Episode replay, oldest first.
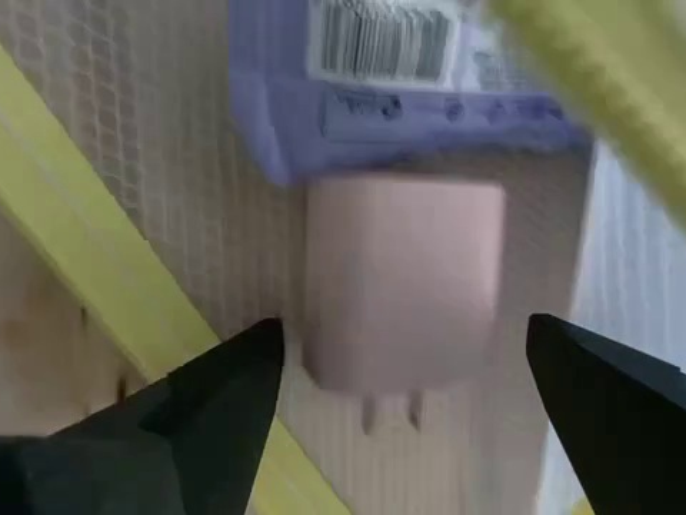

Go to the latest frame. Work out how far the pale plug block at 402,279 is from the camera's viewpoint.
10 cm
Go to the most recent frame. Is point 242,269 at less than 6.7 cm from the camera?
no
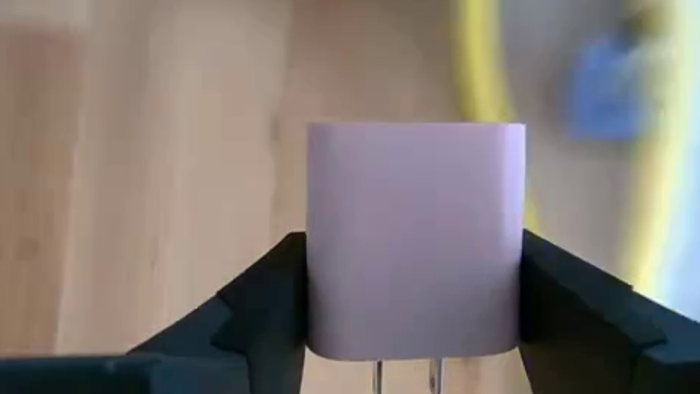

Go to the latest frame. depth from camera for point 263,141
21 cm
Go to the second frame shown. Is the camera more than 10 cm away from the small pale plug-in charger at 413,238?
no
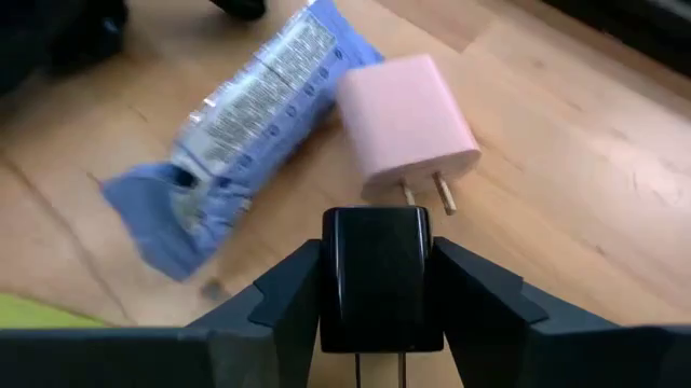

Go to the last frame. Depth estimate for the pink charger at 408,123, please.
12 cm
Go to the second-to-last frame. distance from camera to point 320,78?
21 cm
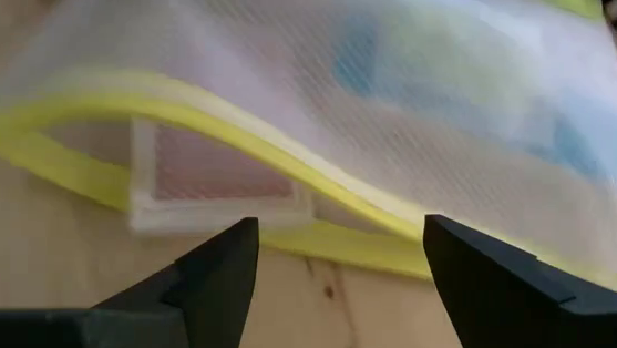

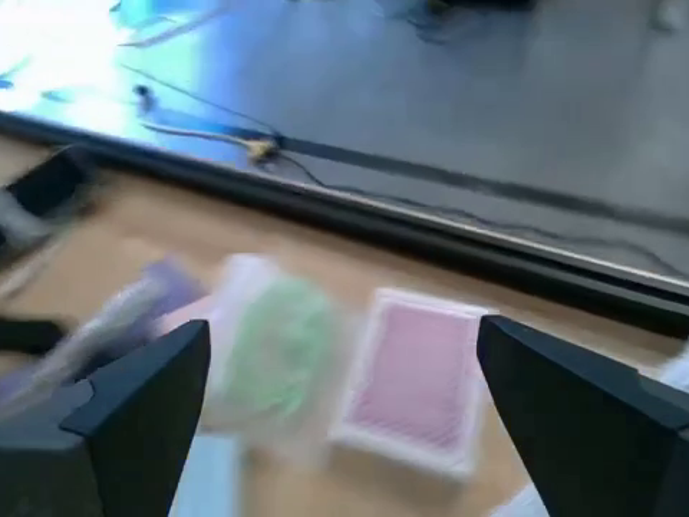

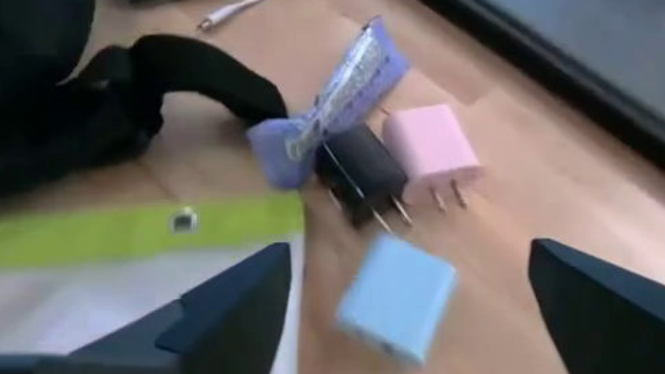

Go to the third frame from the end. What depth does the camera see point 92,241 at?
14 cm
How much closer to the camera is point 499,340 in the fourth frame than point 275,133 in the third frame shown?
5 cm
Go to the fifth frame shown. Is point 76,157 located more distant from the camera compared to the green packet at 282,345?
yes
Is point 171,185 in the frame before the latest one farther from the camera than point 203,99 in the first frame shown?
yes
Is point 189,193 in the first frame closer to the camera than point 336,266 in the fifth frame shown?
yes
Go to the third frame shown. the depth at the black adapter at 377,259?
9 cm
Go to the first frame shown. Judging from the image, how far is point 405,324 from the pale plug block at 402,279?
1 cm
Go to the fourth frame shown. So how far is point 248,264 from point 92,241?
8 cm
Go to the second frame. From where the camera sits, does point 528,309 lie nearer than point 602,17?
yes
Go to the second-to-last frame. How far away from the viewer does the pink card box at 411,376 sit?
25 cm
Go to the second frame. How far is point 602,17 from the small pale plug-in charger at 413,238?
18 cm
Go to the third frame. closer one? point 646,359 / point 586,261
point 646,359
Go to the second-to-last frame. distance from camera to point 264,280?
30 cm
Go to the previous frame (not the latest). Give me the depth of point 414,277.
30 cm
